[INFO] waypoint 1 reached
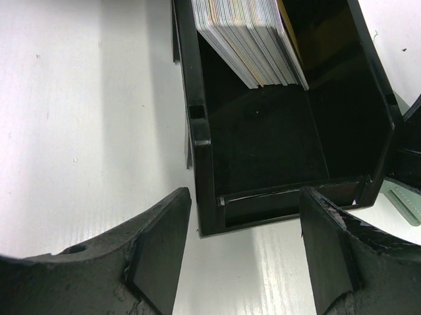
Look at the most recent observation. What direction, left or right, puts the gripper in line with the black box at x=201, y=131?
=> left
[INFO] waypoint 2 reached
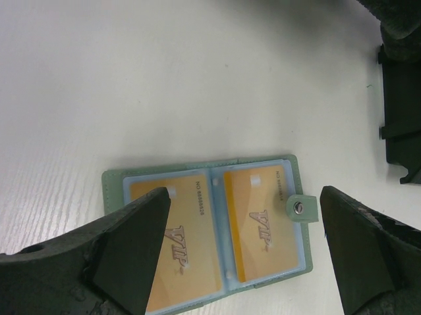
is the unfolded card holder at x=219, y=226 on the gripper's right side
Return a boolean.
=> false
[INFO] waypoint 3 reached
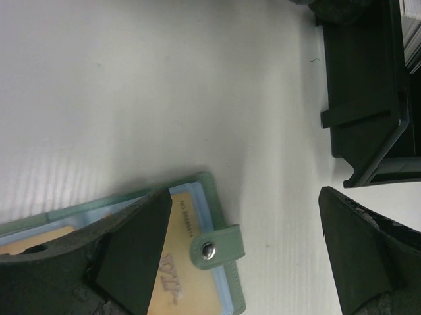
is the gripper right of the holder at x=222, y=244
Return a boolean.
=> true
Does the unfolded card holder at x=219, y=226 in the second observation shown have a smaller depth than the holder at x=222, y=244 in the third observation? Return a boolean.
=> false
